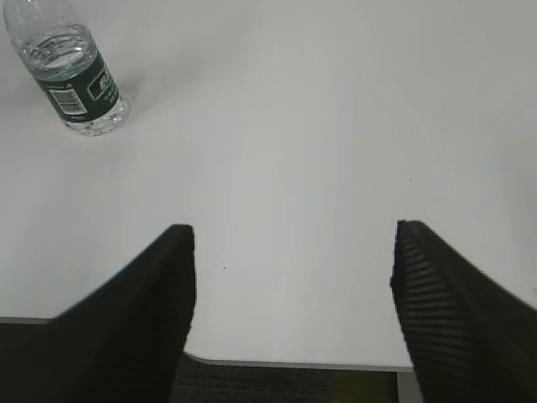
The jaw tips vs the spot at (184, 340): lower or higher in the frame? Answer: higher
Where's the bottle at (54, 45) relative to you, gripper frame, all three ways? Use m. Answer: 0.190m to the left, then 0.004m up, then 0.285m forward
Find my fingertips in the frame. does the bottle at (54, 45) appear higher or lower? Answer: higher
